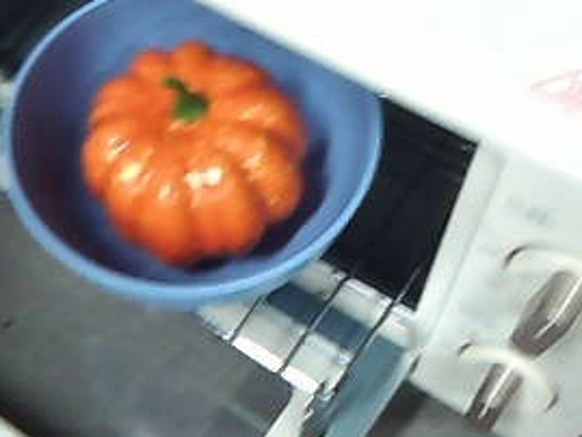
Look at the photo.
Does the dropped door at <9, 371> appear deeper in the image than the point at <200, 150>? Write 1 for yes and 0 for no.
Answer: 1
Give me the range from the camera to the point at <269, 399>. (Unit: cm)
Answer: Depth: 43.8cm.
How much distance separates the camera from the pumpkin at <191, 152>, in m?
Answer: Estimated at 0.339m.
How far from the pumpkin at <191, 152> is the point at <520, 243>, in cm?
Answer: It's about 11.4cm.
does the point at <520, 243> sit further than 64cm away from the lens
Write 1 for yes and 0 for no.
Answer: 0
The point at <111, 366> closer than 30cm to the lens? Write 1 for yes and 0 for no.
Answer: 0
